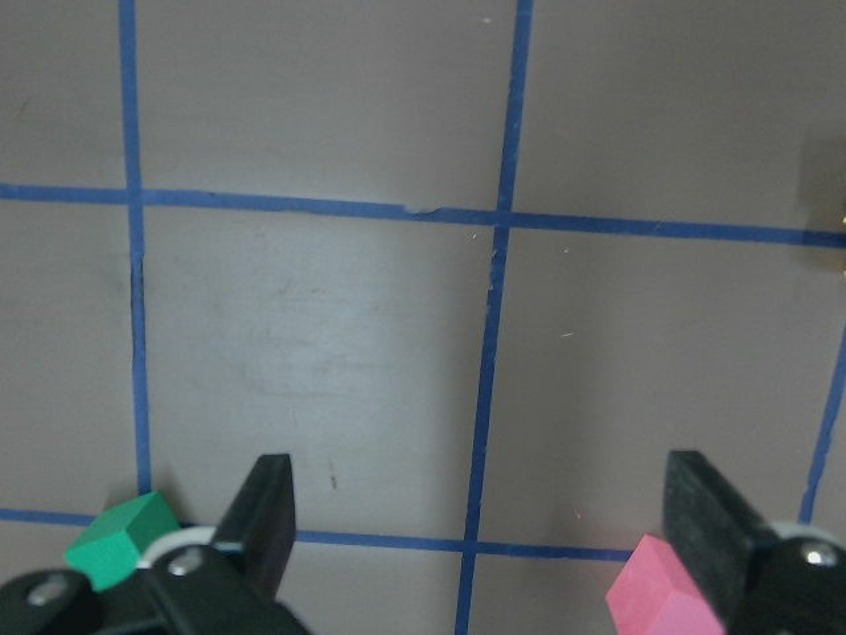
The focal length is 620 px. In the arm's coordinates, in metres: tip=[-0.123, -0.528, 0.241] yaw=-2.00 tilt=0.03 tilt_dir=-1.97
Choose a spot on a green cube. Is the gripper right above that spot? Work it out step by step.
Green cube: pixel (107, 552)
Spot straight below the gripper: (450, 296)
Error right in the image: about -0.220 m
Error up in the image: about -0.154 m
Image right, in the arm's axes = (cos(yaw), sin(yaw)) = (cos(-2.00), sin(-2.00)) = (-0.416, -0.909)
Image up, in the arm's axes = (-sin(yaw), cos(yaw)) = (0.909, -0.416)
Move = error right * image right + error up * image up = -0.220 * (-0.416, -0.909) + (-0.154) * (0.909, -0.416) = (-0.048, 0.264) m
Goal = tip + move = (-0.123, -0.528) + (-0.048, 0.264) = (-0.171, -0.264) m
Length of the move = sqrt((-0.048)^2 + 0.264^2) = 0.268 m
Lined up (within 0.02 m)? 0.268 >= 0.02, so no
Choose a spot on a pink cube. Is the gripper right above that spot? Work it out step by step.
Pink cube: pixel (653, 598)
Spot straight below the gripper: (450, 296)
Error right in the image: about 0.128 m
Error up in the image: about -0.190 m
Image right, in the arm's axes = (cos(yaw), sin(yaw)) = (cos(-2.00), sin(-2.00)) = (-0.416, -0.909)
Image up, in the arm's axes = (-sin(yaw), cos(yaw)) = (0.909, -0.416)
Move = error right * image right + error up * image up = 0.128 * (-0.416, -0.909) + (-0.190) * (0.909, -0.416) = (-0.226, -0.037) m
Goal = tip + move = (-0.123, -0.528) + (-0.226, -0.037) = (-0.349, -0.565) m
Length of the move = sqrt((-0.226)^2 + (-0.037)^2) = 0.229 m
Lined up (within 0.02 m)? 0.229 >= 0.02, so no
